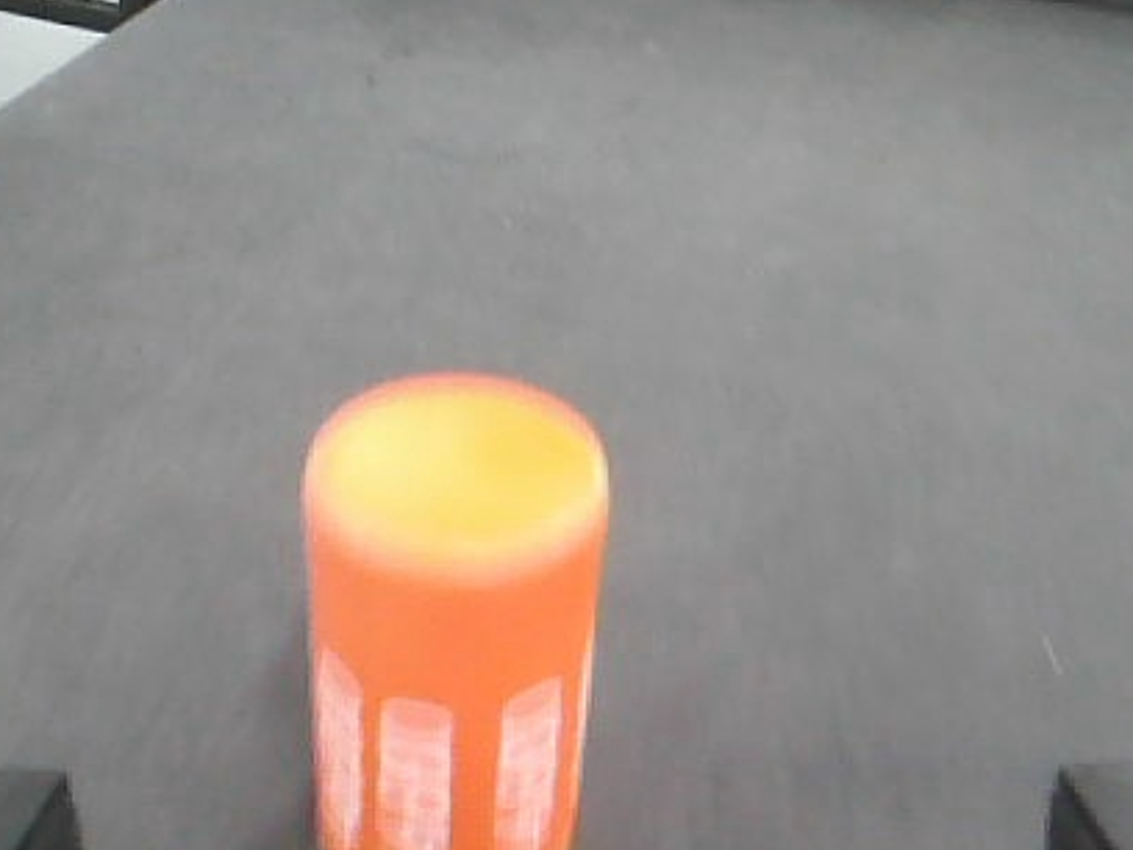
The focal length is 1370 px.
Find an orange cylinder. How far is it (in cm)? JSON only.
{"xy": [454, 490], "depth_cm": 22.1}
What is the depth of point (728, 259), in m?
0.415
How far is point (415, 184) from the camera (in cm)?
43.1
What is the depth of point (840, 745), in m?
0.266
